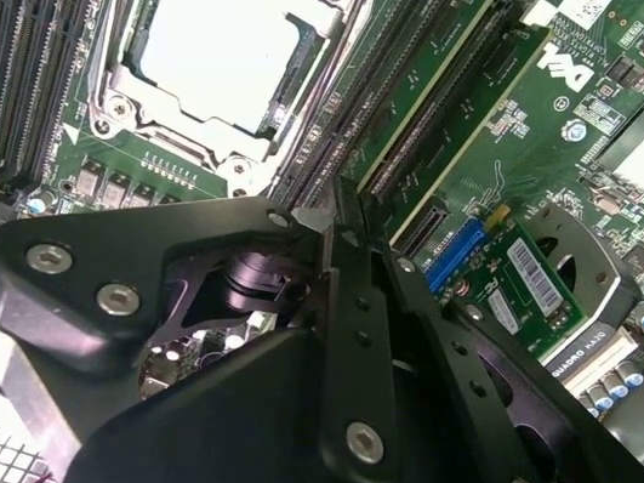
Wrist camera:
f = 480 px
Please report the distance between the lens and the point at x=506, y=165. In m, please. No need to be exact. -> Somewhere near 0.18m.
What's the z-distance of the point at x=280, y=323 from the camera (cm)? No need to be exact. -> Estimated at 12cm.
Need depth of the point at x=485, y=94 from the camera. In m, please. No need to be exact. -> I'd estimate 0.14m.
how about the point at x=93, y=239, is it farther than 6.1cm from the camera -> yes
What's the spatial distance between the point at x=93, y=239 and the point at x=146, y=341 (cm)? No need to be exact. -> It's about 2cm.
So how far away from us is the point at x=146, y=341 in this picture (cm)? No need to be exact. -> About 7cm.
